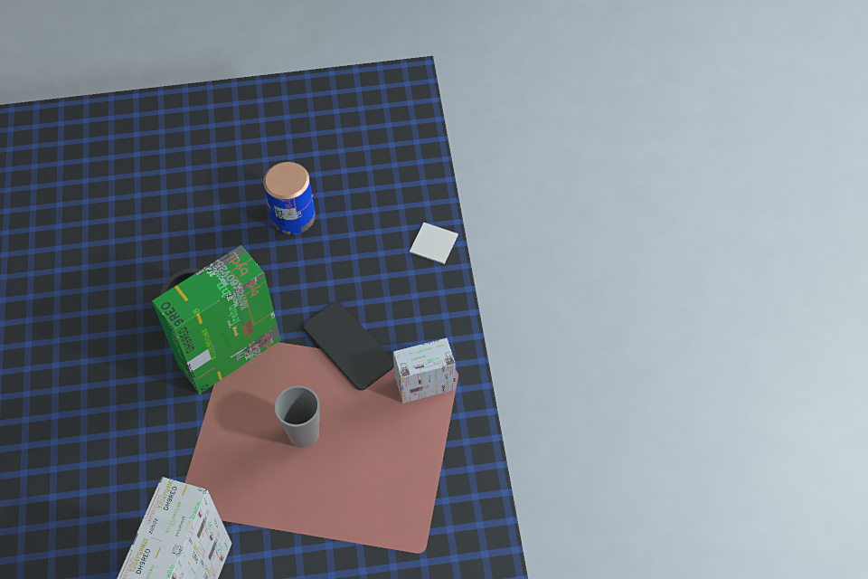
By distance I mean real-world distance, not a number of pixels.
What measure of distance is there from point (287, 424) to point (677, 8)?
6.058 ft

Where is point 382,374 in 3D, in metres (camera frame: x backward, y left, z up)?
(-1.911, 0.079, -0.133)

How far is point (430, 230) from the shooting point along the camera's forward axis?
6.728 ft

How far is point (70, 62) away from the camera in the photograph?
120.88 inches

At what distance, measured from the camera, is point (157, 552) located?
155.7cm

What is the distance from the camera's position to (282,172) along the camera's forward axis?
198.4cm

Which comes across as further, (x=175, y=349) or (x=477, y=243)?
(x=477, y=243)

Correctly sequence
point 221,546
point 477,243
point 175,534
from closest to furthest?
point 175,534, point 221,546, point 477,243

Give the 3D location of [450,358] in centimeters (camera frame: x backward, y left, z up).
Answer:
(-183.2, -2.5, -10.3)

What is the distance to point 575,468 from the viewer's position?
2.500m

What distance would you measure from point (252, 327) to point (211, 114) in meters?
0.505

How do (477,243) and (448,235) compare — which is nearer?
(448,235)

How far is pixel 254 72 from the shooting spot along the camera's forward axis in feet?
9.996

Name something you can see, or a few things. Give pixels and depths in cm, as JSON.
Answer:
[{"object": "can", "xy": [289, 197], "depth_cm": 196.2}]

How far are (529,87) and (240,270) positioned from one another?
1.419m

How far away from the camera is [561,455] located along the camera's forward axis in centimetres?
251.4

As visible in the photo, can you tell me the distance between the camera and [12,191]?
2.106m

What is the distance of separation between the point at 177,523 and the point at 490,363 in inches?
45.25
